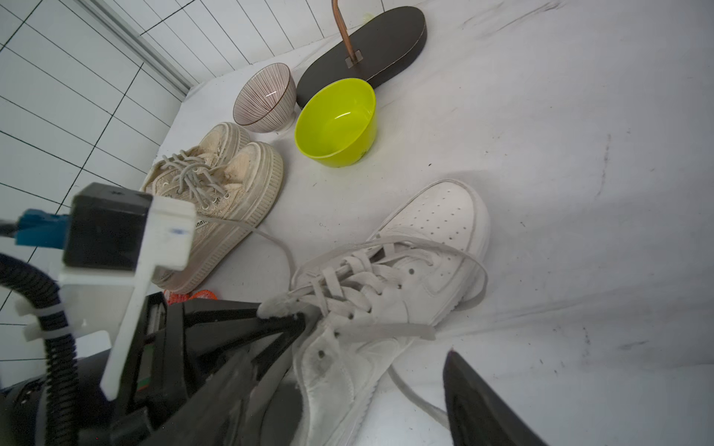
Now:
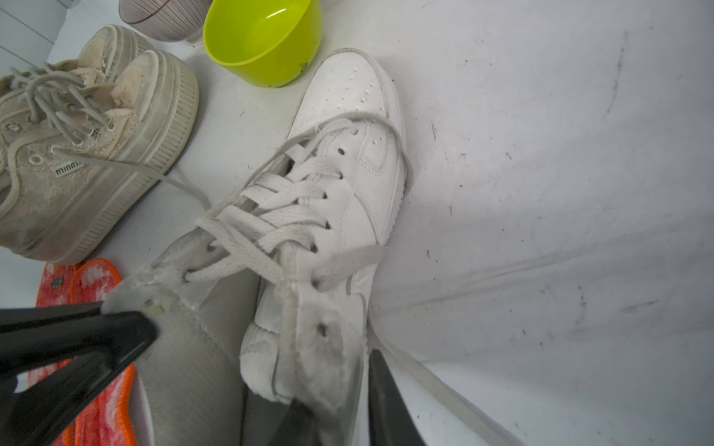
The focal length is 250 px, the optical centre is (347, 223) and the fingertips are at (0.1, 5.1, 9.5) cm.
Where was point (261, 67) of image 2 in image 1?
[336, 158]
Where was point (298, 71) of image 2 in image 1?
[359, 157]
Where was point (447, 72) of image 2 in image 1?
[473, 159]
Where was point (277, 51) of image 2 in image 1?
[348, 148]
